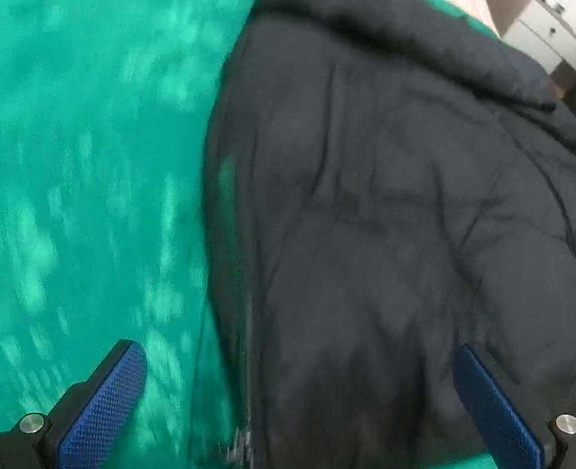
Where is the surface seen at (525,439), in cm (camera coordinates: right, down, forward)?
(5.0, 4.3, 5.7)

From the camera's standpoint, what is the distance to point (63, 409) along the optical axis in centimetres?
6.7

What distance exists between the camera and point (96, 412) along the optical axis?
2.89 inches

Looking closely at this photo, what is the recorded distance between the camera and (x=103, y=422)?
76mm

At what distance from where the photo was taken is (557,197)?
10.90 inches

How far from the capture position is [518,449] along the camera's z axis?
0.059 meters

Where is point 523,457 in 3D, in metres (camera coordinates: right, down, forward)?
(0.050, 0.048, 0.056)

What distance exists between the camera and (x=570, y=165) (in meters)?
0.359

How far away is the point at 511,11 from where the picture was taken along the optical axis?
139.6 centimetres

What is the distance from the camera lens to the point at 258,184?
19.6 centimetres

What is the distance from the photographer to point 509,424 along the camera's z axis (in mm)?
65
